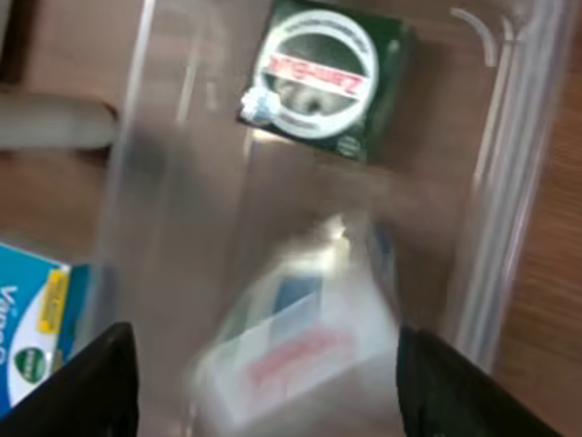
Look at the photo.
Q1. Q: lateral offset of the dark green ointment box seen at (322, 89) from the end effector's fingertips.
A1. Right by 0.017 meters.

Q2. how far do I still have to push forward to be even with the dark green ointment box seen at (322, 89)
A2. 0.153 meters.

